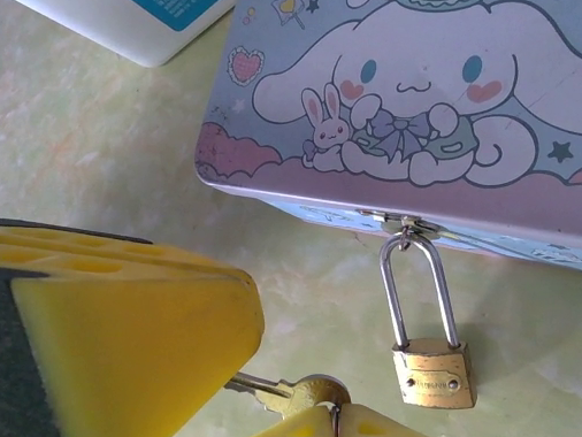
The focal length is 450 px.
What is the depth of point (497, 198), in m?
0.121
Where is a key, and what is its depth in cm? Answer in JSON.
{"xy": [286, 398], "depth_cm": 9.8}
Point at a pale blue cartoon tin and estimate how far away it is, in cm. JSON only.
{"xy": [512, 113], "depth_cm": 12.4}
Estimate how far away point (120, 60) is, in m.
0.360
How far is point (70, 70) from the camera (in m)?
0.396
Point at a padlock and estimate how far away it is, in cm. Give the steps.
Pixel: (433, 366)
Edge pixels: (393, 325), (452, 315)
Span in pixels = √((452 - 393)² + (325 - 315)²) = 60 px
Actual span ≈ 2.4 cm
Distance from the camera = focal length · actual span / span in pixels = 450 · 2.4 / 60 = 18.0 cm
